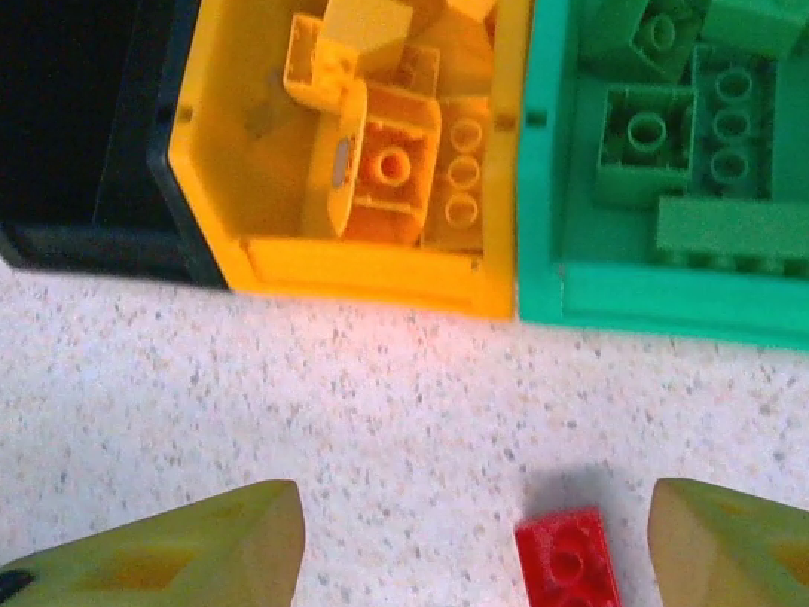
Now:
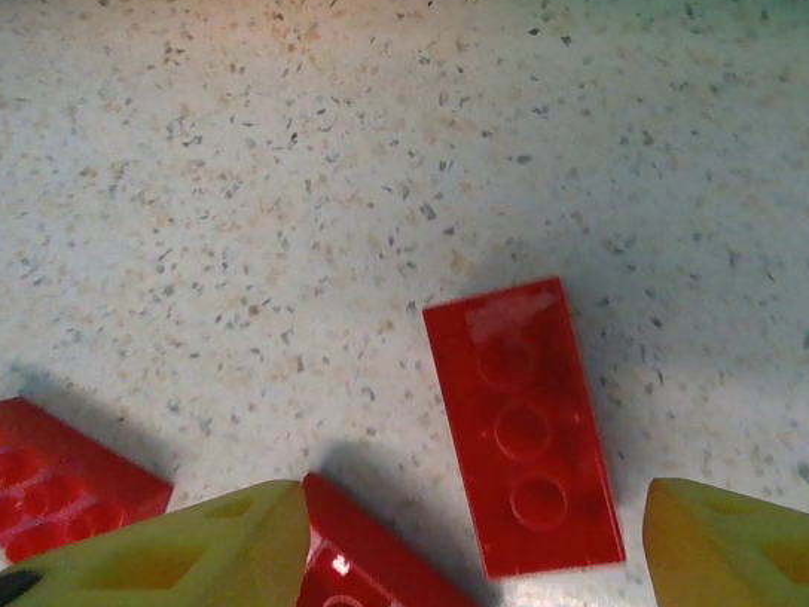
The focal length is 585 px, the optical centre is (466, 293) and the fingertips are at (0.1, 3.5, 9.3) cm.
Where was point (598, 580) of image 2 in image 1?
out of view
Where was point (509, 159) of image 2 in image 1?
[562, 424]
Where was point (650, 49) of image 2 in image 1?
[649, 363]
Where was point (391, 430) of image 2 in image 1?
[481, 603]
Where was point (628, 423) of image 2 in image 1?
[642, 603]
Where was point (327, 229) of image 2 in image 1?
[441, 461]
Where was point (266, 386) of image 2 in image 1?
[393, 567]
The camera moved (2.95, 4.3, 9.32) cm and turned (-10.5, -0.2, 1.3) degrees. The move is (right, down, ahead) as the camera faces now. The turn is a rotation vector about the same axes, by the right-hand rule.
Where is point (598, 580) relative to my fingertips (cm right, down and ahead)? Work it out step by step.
Same point in image 1: out of view, so can't triangulate
Depth by eye ≈ 14.8 cm
Right of the camera ≈ 3.4 cm
Down from the camera ≈ 7.4 cm
Offset = (right, down, depth) − fingertips = (3.4, 7.4, 14.8) − (0.1, 3.5, 9.3) = (3.3, 3.9, 5.5) cm
Between the fingers? no
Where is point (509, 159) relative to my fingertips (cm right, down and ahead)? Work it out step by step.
Same point in image 1: (562, 424)
Lens distortion: small
Without the rotation = (562, 424) rotated by (10.5, 0.2, -1.3) degrees = (564, 313)
Parallax in y = 313 − 159 = 154 px
Pixels from centre = 313 − 293 = 20 px
Depth = (focal length × move down − pixels from centre × move ahead) / parallax = (585 × 4.3 − 20 × 9.32) / 154 = (2515.5 − 186.4) / 154 = 2329.1 / 154 = 15.1 cm
Right of the camera = (x − centre x) × depth / focal length = (509 − 466) × 15.1 / 585 = 1.1 cm
Down from the camera = (y − centre y) × depth / focal length = (159 − 293) × 15.1 / 585 = -3.5 cm
Offset = (right, down, depth) − fingertips = (1.1, -3.5, 15.1) − (0.1, 3.5, 9.3) = (1.0, -7.0, 5.8) cm
Between the fingers? no
